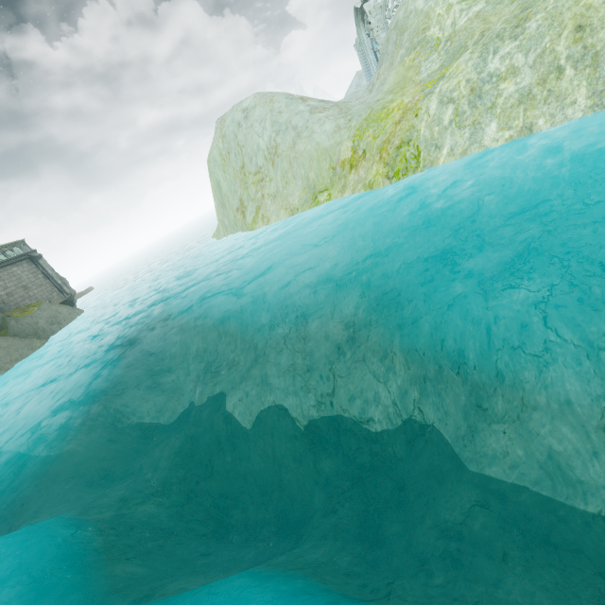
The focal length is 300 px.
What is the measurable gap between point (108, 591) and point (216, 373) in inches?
436

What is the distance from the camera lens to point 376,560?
8688 millimetres

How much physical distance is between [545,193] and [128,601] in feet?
52.6

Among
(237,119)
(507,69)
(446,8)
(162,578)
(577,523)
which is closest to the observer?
(577,523)

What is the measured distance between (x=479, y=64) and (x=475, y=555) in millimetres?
15404

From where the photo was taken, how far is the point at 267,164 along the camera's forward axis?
21312 millimetres

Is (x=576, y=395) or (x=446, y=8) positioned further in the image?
(x=446, y=8)

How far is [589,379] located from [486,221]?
221 inches

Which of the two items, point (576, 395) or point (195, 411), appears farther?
point (195, 411)

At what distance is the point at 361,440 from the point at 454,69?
15.5 metres

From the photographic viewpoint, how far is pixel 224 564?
413 inches

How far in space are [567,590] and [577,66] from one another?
522 inches

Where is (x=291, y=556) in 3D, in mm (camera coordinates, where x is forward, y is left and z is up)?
(8273, 297, -6942)

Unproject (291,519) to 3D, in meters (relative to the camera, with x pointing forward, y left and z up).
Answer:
(12.86, 0.46, -9.22)

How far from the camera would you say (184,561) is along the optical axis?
1056 centimetres

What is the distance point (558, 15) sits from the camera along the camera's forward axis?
955cm

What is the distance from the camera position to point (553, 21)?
379 inches

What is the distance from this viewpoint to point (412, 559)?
308 inches

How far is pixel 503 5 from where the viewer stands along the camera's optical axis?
12.3 meters

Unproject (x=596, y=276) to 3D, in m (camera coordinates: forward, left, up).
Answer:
(6.85, -6.67, 0.59)

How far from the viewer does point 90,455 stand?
56.4 ft

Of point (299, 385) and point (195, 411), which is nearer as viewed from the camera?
point (299, 385)

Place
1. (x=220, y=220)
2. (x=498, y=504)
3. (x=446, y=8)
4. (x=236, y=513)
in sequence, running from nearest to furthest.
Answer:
(x=498, y=504) → (x=236, y=513) → (x=446, y=8) → (x=220, y=220)
